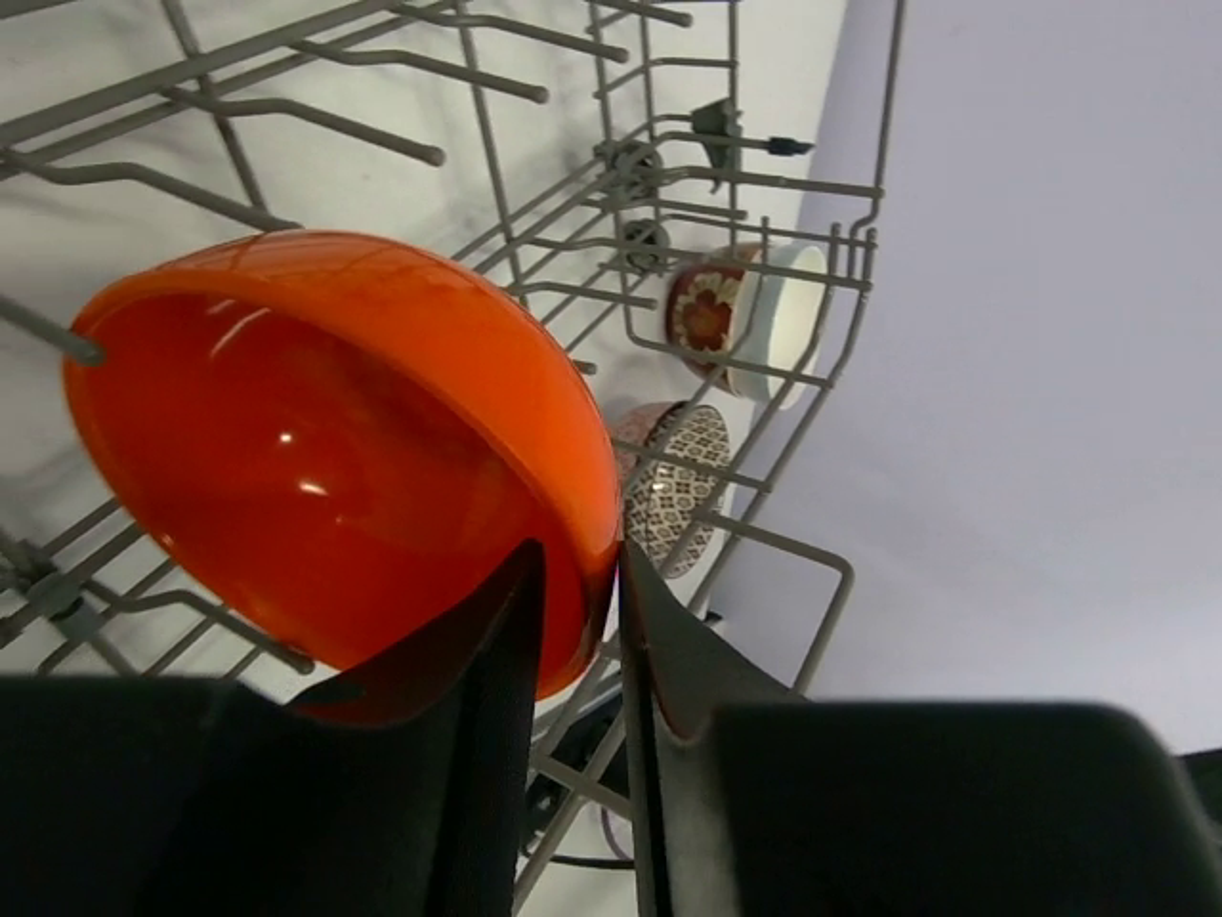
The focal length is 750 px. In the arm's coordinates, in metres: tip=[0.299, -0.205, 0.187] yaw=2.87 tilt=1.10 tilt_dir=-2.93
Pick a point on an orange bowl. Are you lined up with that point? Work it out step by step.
Orange bowl: pixel (329, 415)
Going straight down, the gripper lands at: (316, 464)
Offset right in the picture ≈ 0.005 m
Offset up in the picture ≈ 0.012 m
Picture right, in the arm's axes = (cos(yaw), sin(yaw)) = (cos(2.87), sin(2.87)) = (-0.963, 0.268)
Picture up, in the arm's axes = (-sin(yaw), cos(yaw)) = (-0.268, -0.963)
Move = offset right × picture right + offset up × picture up = 0.005 × (-0.963, 0.268) + 0.012 × (-0.268, -0.963) = (-0.008, -0.010) m
New position = tip + move = (0.299, -0.205) + (-0.008, -0.010) = (0.291, -0.215) m
Distance to move = √((-0.008)² + (-0.010)²) = 0.013 m
Lined up (within 0.02 m)? 0.013 < 0.02, so yes
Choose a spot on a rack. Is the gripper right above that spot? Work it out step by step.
Rack: pixel (541, 199)
Going straight down, the gripper lands at: (316, 464)
Offset right in the picture ≈ 0.217 m
Offset up in the picture ≈ 0.037 m
Picture right, in the arm's axes = (cos(yaw), sin(yaw)) = (cos(2.87), sin(2.87)) = (-0.963, 0.268)
Picture up, in the arm's axes = (-sin(yaw), cos(yaw)) = (-0.268, -0.963)
Move = offset right × picture right + offset up × picture up = 0.217 × (-0.963, 0.268) + 0.037 × (-0.268, -0.963) = (-0.219, 0.023) m
New position = tip + move = (0.299, -0.205) + (-0.219, 0.023) = (0.080, -0.182) m
Distance to move = √((-0.219)² + 0.023²) = 0.220 m
Lined up (within 0.02 m)? 0.220 ≥ 0.02, so no
